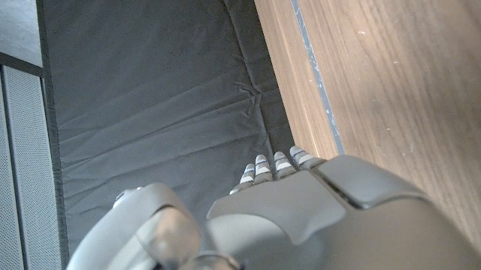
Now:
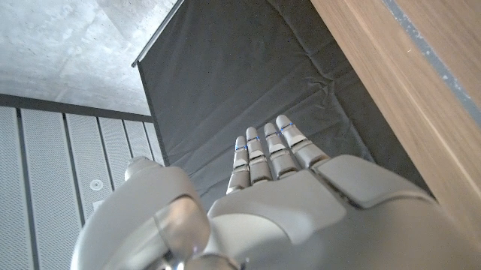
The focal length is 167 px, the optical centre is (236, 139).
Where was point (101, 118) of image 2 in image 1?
out of view
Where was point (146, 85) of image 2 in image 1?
[45, 27]
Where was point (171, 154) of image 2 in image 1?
[64, 128]
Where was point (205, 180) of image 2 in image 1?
[106, 168]
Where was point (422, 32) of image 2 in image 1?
[319, 65]
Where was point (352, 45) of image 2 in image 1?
[279, 64]
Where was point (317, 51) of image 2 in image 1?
[253, 60]
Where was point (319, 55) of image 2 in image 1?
[253, 64]
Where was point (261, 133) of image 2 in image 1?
[185, 126]
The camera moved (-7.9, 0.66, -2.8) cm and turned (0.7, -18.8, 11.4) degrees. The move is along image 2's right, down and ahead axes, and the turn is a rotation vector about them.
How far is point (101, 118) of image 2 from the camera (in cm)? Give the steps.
Same point in image 1: out of view, so can't triangulate
Depth ≈ 131.1 cm
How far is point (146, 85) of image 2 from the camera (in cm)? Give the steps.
Same point in image 1: (45, 27)
Lens distortion: small, but non-square pixels can throw off triangulation
Depth ≈ 95.2 cm
